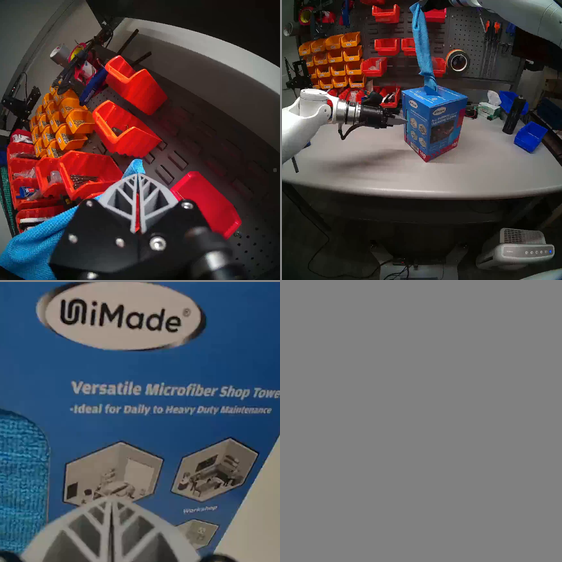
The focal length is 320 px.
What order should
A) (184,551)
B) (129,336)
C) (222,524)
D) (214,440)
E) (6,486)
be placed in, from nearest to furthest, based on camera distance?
(184,551) → (129,336) → (6,486) → (214,440) → (222,524)

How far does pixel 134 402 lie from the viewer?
12.4cm

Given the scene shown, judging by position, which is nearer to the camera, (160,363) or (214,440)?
(160,363)

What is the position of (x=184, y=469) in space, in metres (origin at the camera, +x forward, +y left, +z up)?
(0.155, -0.023, -0.023)

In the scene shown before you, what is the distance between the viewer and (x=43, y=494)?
0.14 meters

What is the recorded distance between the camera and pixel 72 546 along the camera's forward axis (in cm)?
8.9

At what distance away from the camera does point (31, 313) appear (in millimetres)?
95

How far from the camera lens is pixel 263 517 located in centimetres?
34.8

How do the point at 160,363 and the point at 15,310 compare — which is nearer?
the point at 15,310

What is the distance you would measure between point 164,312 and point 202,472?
0.09 m

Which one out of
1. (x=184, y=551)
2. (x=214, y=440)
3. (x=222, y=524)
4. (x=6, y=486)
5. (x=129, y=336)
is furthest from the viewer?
(x=222, y=524)

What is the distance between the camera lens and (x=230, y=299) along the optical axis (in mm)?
112

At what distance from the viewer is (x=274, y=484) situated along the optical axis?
0.40m

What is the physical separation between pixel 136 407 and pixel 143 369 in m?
0.02

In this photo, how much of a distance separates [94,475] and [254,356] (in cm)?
8.5

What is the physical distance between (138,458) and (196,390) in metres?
0.04

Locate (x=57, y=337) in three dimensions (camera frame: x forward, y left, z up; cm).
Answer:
(10.2, 2.7, 2.8)

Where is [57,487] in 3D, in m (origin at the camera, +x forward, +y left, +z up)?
(0.138, 0.036, -0.029)

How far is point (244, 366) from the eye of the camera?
13.1 centimetres

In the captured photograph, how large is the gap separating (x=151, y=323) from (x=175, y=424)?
0.05 metres

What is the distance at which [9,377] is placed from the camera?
104 mm

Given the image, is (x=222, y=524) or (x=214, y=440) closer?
(x=214, y=440)

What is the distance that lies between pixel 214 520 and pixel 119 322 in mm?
136
